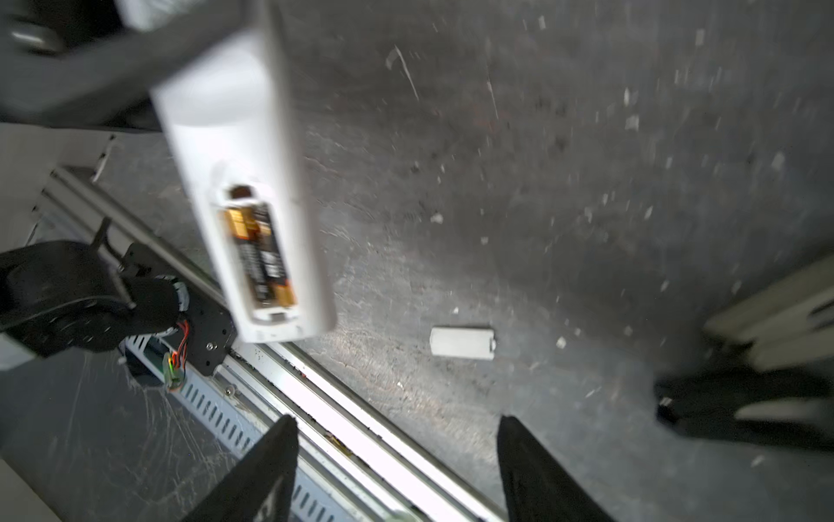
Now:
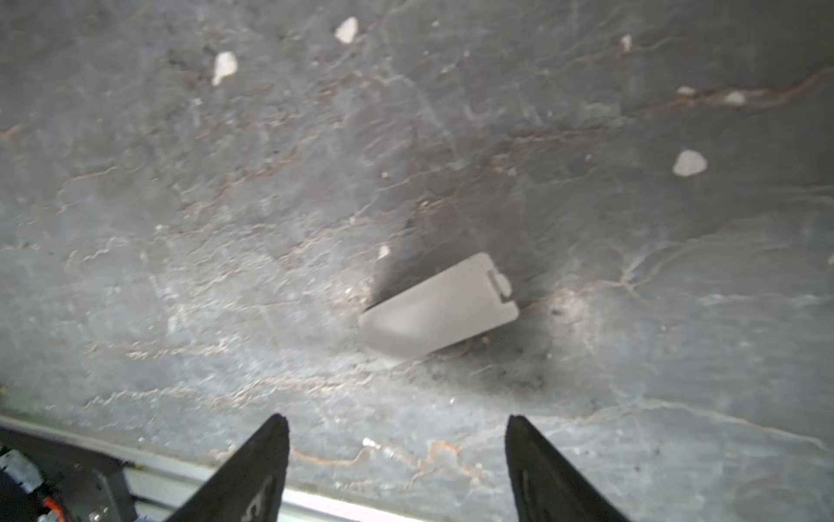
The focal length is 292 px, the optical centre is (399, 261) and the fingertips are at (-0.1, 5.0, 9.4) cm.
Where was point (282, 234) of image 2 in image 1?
[421, 280]
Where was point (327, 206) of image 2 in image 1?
[444, 282]
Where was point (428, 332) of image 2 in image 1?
[455, 349]
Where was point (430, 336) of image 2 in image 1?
[455, 351]
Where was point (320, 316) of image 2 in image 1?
[415, 318]
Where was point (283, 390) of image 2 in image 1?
[375, 339]
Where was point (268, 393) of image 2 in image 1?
[366, 336]
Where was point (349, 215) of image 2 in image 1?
[450, 290]
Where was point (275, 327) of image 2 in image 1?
[391, 311]
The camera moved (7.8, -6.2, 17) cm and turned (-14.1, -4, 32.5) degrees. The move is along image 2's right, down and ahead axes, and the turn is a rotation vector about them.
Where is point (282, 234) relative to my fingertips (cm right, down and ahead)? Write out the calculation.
Match in image 1: (421, 280)
Lens distortion: small
Corrected for the turn = (421, 280) rotated by (14.1, 4, -32.5) degrees = (428, 190)
Parallax in x = 428 - 282 = 146 px
Pixels from centre = 428 - 399 = 29 px
Depth = (focal length × move right - pixels from centre × move ahead) / parallax = (292 × 7.8 - 29 × 17) / 146 = (2277.6 - 493) / 146 = 1784.6 / 146 = 12.2 cm
Right of the camera = (x - centre x) × depth / focal length = (282 - 399) × 12.2 / 292 = -4.9 cm
Down from the camera = (y - centre y) × depth / focal length = (234 - 261) × 12.2 / 292 = -1.1 cm
Offset = (right, down, depth) - fingertips = (-4.9, -1.1, 12.2) - (-0.1, 5.0, 9.4) = (-4.8, -6.1, 2.8) cm
If I closed now, would that point be between the fingertips? no
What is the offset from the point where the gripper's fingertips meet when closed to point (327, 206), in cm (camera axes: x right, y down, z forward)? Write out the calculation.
Match in image 1: (444, 282)
Lens distortion: small
Corrected for the turn = (444, 282) rotated by (14.1, 4, -32.5) degrees = (449, 179)
Parallax in x = 449 - 327 = 122 px
Pixels from centre = 449 - 399 = 50 px
Depth = (focal length × move right - pixels from centre × move ahead) / parallax = (292 × 7.8 - 50 × 17) / 122 = (2277.6 - 850) / 122 = 1427.6 / 122 = 11.7 cm
Right of the camera = (x - centre x) × depth / focal length = (327 - 399) × 11.7 / 292 = -2.9 cm
Down from the camera = (y - centre y) × depth / focal length = (206 - 261) × 11.7 / 292 = -2.2 cm
Offset = (right, down, depth) - fingertips = (-2.9, -2.2, 11.7) - (-0.1, 5.0, 9.4) = (-2.8, -7.2, 2.3) cm
If I closed now, would that point be between the fingertips? no
